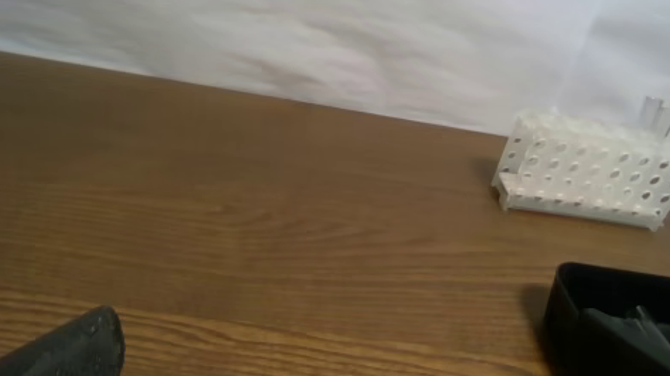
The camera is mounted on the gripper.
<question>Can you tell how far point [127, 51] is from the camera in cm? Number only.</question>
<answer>60.5</answer>
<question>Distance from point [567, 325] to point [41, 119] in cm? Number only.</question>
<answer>53.0</answer>
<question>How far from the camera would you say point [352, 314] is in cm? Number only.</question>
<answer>33.3</answer>
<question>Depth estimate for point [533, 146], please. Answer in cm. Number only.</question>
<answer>45.1</answer>
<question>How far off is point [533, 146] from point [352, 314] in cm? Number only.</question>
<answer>25.7</answer>
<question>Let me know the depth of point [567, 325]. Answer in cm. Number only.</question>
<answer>31.7</answer>
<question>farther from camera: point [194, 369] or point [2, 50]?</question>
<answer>point [2, 50]</answer>
